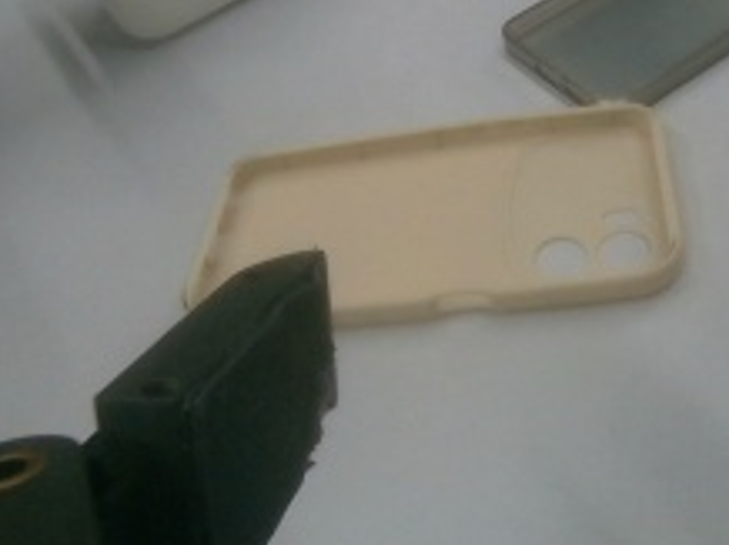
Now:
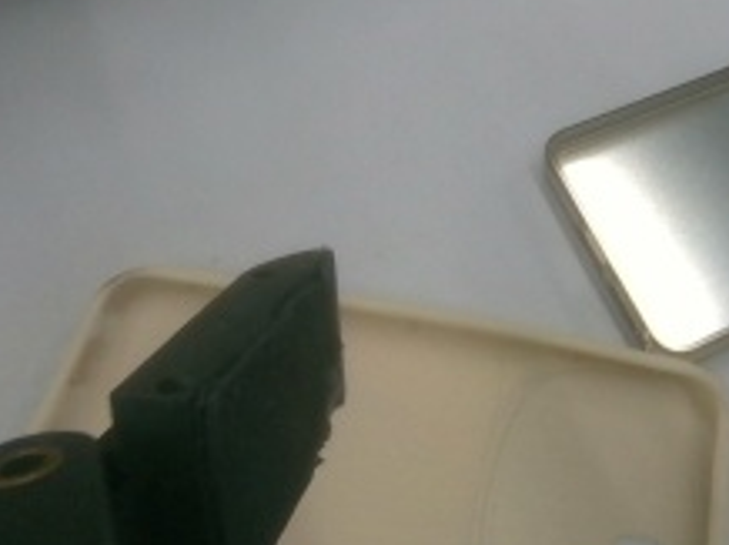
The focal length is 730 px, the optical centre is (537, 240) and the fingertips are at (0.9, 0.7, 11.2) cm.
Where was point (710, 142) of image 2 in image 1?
[616, 2]
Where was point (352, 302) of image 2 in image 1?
[394, 138]
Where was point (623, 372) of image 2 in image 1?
[586, 130]
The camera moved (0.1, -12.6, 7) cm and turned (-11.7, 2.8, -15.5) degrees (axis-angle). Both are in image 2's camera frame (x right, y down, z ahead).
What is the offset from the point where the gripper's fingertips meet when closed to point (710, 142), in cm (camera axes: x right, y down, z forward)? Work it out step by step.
Match in image 1: (616, 2)
Lens distortion: small
With the camera's turn undone = (616, 2) rotated by (11.7, -2.8, 15.5) degrees = (673, -144)
Parallax in y = -144 − 142 = -286 px
Pixels from centre = -144 − 240 = -384 px
Depth = (focal length × move down − pixels from centre × move ahead) / parallax = (730 × (-12.6) − (-384) × 7) / (-286) = (-9198 − (-2688)) / (-286) = -6510 / (-286) = 22.8 cm
Right of the camera = (x − centre x) × depth / focal length = (710 − 537) × 22.8 / 730 = 5.4 cm
Down from the camera = (y − centre y) × depth / focal length = (142 − 240) × 22.8 / 730 = -3.1 cm
From the fingertips = (right, down, depth) − fingertips = (5.4, -3.1, 22.8) − (0.9, 0.7, 11.2) = (4.5, -3.8, 11.6) cm
Between the fingers? no
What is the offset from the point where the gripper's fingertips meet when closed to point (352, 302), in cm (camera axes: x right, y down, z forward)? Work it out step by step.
Match in image 1: (394, 138)
Lens distortion: small
With the camera's turn undone = (394, 138) rotated by (11.7, -2.8, 15.5) degrees = (403, -64)
Parallax in y = -64 − 302 = -366 px
Pixels from centre = -64 − 240 = -304 px
Depth = (focal length × move down − pixels from centre × move ahead) / parallax = (730 × (-12.6) − (-304) × 7) / (-366) = (-9198 − (-2128)) / (-366) = -7070 / (-366) = 19.3 cm
Right of the camera = (x − centre x) × depth / focal length = (352 − 537) × 19.3 / 730 = -4.9 cm
Down from the camera = (y − centre y) × depth / focal length = (302 − 240) × 19.3 / 730 = 1.6 cm
From the fingertips = (right, down, depth) − fingertips = (-4.9, 1.6, 19.3) − (0.9, 0.7, 11.2) = (-5.8, 0.9, 8.1) cm
Between the fingers? no
